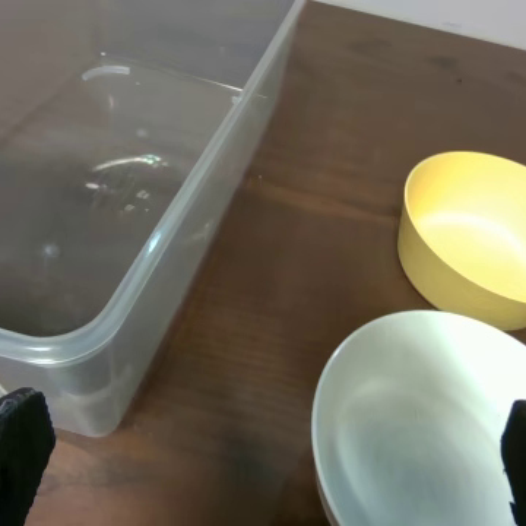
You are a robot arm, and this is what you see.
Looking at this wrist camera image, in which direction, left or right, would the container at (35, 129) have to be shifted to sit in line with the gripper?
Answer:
Right
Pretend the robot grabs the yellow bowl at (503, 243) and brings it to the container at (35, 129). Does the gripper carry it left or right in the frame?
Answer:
Left
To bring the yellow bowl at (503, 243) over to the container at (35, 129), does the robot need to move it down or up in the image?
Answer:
Up
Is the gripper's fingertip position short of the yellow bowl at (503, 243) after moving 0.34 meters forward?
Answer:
No
